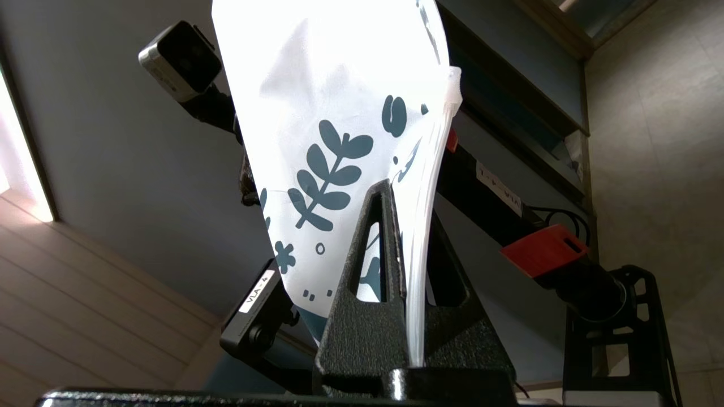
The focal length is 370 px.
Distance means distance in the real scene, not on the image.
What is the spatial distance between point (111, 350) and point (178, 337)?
11.37 inches

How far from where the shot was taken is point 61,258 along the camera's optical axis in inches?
71.11

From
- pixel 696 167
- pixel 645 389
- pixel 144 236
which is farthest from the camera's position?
pixel 144 236

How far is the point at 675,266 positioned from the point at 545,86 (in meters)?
1.118

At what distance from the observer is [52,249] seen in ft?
5.908

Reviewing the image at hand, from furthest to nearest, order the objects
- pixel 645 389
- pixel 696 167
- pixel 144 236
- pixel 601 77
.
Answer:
pixel 601 77 > pixel 144 236 > pixel 696 167 > pixel 645 389

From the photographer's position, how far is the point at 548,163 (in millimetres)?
1543

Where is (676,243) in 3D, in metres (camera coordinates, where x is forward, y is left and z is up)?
(1.181, -1.009, -0.130)

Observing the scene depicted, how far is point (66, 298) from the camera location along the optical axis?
5.737 feet

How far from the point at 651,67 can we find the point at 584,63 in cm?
63.7

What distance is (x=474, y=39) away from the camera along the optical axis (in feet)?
6.090

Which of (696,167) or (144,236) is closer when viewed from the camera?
(696,167)

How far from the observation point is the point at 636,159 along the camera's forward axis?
1.528m

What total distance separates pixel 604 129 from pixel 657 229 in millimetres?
745

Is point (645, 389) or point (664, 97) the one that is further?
point (664, 97)

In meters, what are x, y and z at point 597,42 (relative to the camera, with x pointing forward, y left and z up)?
(2.381, -1.515, 1.053)

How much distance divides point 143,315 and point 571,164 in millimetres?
2239

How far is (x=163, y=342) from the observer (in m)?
1.863

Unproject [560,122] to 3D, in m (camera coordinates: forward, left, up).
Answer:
(1.850, -0.991, 0.411)

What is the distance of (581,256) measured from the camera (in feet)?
1.738

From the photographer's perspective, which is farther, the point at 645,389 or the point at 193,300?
the point at 193,300

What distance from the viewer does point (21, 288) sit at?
1.680 meters

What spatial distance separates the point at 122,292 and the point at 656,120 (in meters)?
2.639
